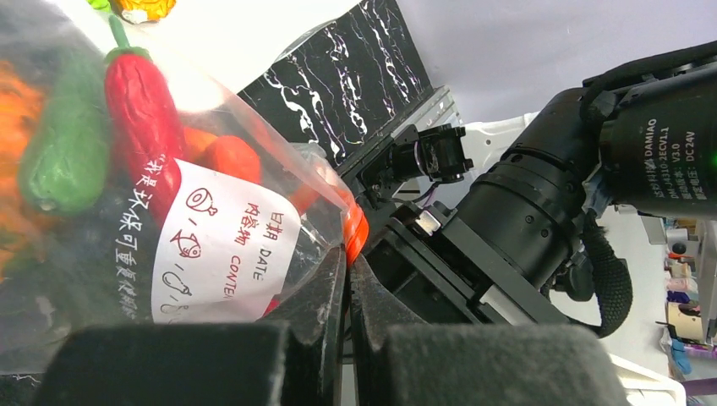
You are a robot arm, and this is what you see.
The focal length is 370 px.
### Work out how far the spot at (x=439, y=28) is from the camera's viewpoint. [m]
0.744 m

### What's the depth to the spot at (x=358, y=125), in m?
0.589 m

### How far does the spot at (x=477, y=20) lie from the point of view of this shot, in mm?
700 mm

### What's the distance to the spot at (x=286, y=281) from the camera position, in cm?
12.8 cm

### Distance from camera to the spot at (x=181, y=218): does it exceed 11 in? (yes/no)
no

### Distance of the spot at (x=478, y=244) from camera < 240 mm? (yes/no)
yes

